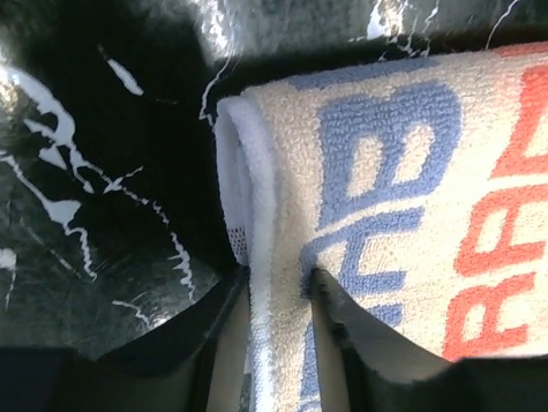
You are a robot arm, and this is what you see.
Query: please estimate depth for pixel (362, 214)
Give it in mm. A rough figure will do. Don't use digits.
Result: one hundred thirty-five millimetres
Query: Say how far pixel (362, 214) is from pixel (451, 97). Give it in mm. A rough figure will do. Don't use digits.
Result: forty-one millimetres
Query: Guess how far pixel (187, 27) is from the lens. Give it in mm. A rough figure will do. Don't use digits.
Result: one hundred eight millimetres
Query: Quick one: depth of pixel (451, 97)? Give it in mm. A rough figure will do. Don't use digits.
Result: one hundred twenty-three millimetres
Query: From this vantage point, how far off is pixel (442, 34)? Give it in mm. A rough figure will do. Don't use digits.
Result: one hundred thirty-one millimetres
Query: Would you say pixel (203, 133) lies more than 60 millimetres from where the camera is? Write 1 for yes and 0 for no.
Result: 1
